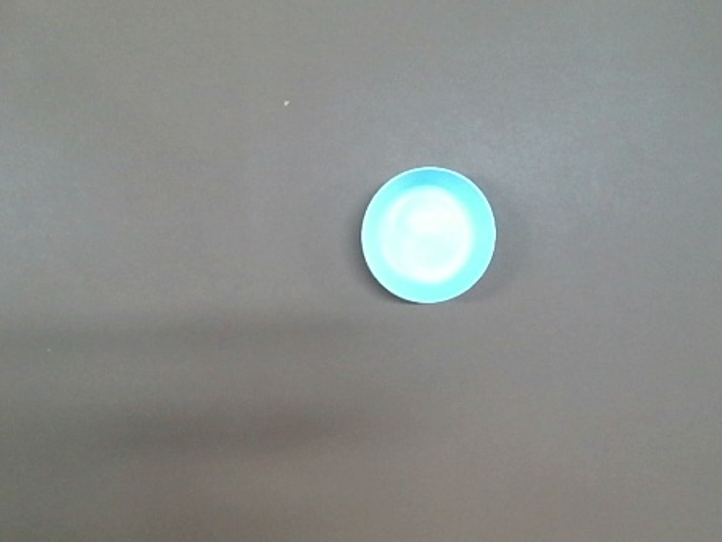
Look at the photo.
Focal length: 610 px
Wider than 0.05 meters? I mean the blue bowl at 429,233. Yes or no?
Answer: Yes.
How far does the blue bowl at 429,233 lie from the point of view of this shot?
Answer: The camera is 0.578 meters from the blue bowl at 429,233.
